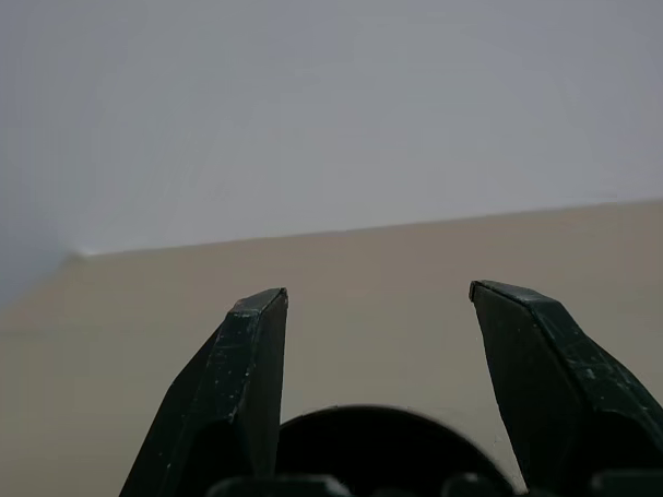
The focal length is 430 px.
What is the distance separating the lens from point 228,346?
0.070 meters

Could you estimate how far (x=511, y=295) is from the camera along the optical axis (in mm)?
82

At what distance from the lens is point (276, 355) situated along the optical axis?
0.280ft

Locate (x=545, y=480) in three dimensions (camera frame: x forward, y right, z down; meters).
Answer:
(0.068, 0.035, 0.038)

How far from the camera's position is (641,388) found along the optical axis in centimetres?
6.2

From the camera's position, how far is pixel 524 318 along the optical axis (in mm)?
76

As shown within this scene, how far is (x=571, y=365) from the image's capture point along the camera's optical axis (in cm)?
6.4

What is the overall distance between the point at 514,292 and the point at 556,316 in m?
0.014

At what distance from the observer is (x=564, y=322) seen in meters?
0.072

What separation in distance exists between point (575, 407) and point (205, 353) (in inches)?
2.24

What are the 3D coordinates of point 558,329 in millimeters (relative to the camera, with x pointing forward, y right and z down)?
(70, 38, 13)

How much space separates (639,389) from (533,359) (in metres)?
0.015

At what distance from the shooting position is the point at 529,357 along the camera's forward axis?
0.074 meters

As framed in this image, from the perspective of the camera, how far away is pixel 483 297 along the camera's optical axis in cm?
9.8

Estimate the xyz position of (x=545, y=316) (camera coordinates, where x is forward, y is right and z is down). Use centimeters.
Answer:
(7.3, 3.7, 1.2)
